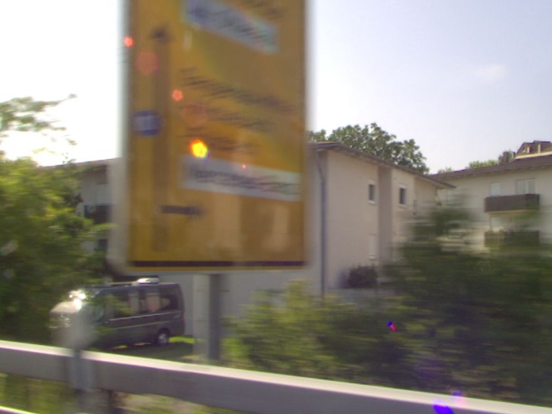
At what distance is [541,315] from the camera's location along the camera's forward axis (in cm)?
463

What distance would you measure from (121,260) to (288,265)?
1.94 meters

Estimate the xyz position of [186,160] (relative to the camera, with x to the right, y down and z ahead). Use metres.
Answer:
(-0.70, -0.35, 5.23)

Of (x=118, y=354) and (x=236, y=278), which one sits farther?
(x=118, y=354)

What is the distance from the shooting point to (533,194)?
164 ft

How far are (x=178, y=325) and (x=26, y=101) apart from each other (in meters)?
20.4

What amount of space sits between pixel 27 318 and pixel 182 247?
3773 millimetres

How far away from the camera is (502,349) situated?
14.9 ft

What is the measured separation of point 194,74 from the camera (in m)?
5.37

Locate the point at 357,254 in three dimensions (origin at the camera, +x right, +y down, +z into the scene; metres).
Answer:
(4.03, 2.24, 31.96)

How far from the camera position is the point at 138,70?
4897 millimetres

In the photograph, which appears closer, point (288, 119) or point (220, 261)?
point (220, 261)

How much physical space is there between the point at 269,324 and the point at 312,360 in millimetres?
24013

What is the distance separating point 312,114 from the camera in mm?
6492

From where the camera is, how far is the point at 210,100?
5.50m

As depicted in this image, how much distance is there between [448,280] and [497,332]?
2.09 ft

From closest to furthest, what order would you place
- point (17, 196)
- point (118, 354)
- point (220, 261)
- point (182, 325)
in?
point (220, 261) < point (17, 196) < point (118, 354) < point (182, 325)

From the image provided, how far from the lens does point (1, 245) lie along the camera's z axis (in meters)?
7.65

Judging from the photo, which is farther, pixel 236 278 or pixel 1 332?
pixel 1 332

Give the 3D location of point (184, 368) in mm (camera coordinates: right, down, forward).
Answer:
(-2925, 4963, 21052)

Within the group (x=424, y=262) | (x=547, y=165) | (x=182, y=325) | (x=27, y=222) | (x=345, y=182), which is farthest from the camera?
(x=547, y=165)

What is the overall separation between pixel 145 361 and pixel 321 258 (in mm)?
9612

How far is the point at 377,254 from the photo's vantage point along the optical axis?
3411 cm
